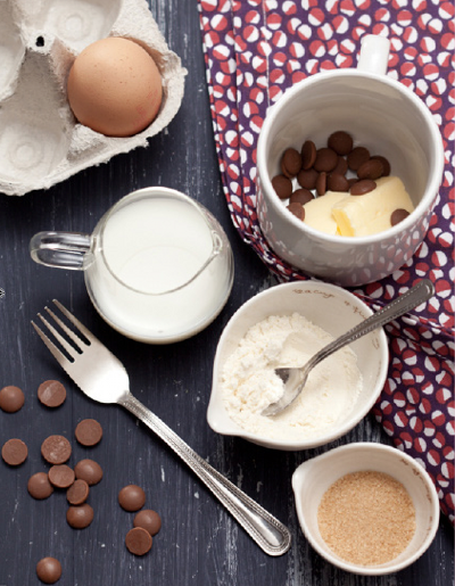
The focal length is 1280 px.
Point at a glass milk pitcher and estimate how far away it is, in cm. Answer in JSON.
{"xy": [148, 264], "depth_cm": 63.2}
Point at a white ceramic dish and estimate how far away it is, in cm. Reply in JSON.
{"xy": [323, 315], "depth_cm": 63.1}
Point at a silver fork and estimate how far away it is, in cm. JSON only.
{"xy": [116, 390], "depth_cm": 64.2}
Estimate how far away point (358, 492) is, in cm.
62.4
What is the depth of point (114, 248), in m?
0.632
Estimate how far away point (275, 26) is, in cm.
65.4
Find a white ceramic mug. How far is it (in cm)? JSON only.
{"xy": [369, 129], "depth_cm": 62.9}
